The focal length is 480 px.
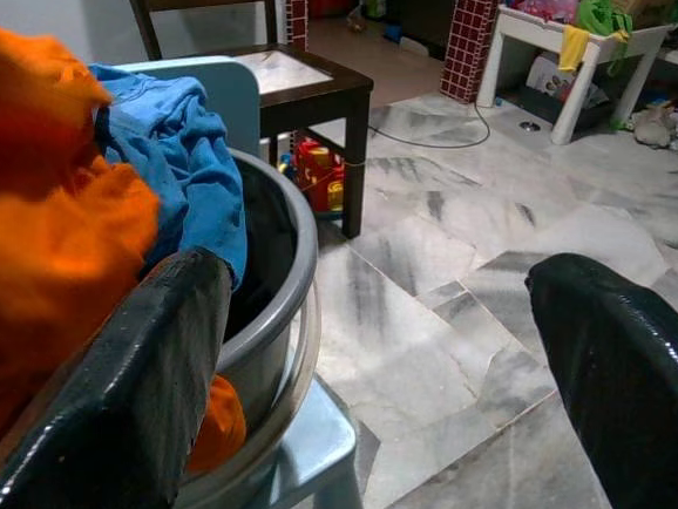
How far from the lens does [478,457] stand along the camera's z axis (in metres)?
0.848

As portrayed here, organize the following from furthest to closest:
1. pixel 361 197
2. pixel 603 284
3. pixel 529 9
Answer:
1. pixel 529 9
2. pixel 361 197
3. pixel 603 284

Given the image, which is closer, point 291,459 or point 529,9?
point 291,459

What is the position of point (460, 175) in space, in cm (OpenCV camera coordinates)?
(40.4, -26.2, 156.6)

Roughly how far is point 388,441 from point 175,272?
2.826 feet

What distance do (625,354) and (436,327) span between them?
1026 millimetres

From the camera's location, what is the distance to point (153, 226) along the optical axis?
0.242 m

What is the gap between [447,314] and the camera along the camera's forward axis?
1.098 m

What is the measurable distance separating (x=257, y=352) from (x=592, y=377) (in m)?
0.244

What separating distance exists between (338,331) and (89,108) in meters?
0.863

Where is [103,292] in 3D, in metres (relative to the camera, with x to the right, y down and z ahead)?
(-0.096, 0.016, 0.195)

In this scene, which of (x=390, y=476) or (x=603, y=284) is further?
(x=390, y=476)

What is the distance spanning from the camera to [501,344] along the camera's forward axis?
3.410 ft

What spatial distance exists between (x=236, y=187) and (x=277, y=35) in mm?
1073

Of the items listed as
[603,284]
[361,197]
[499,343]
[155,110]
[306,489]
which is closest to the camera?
[603,284]

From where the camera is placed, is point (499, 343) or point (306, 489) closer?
point (306, 489)

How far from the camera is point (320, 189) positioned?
130.8 cm

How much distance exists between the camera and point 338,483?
0.612 meters

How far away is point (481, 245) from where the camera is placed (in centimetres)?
129.6

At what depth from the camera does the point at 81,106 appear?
22.0 centimetres

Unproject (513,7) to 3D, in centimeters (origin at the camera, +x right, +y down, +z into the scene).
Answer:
(66.4, -94.1, 178.3)

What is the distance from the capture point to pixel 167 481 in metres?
0.075

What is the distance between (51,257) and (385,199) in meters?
1.293
